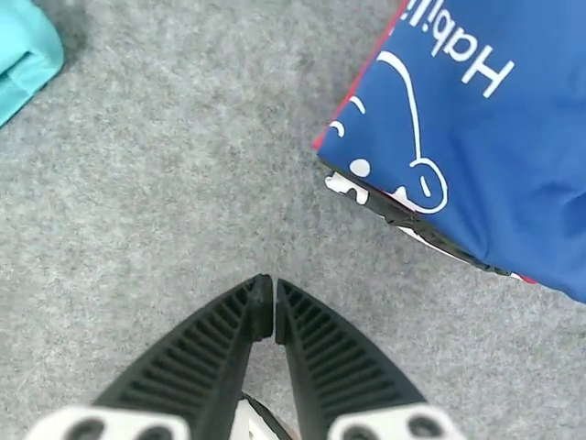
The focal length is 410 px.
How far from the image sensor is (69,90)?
236 millimetres

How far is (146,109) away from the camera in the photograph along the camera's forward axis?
0.785 ft

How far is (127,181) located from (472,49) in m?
0.20

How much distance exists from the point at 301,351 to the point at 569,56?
0.628 ft

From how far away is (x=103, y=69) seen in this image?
235 mm

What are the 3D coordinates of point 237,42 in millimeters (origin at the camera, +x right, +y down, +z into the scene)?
(-30, -99, 236)

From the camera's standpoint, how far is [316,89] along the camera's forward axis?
0.797 ft

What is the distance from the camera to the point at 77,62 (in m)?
0.23

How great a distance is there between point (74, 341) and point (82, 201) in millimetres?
89

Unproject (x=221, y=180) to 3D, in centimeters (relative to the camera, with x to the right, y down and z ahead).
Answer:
(-4.1, -2.2, 24.8)

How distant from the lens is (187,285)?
0.26m

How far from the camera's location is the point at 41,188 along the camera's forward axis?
0.24 m

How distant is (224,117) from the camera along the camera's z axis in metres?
0.24

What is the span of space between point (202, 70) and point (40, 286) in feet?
0.53

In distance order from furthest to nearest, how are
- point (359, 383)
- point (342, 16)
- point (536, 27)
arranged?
point (342, 16) > point (536, 27) > point (359, 383)

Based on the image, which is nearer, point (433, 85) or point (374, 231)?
point (433, 85)

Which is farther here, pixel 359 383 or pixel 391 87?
pixel 391 87

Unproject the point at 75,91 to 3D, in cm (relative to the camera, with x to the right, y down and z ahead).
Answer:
(-12.1, -7.1, 23.6)

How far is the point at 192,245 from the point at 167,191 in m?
0.04

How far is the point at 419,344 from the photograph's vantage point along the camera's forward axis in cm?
27.4

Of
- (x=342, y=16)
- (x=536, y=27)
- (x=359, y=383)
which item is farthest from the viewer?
(x=342, y=16)

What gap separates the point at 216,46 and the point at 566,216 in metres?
0.20

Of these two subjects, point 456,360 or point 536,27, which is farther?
point 456,360
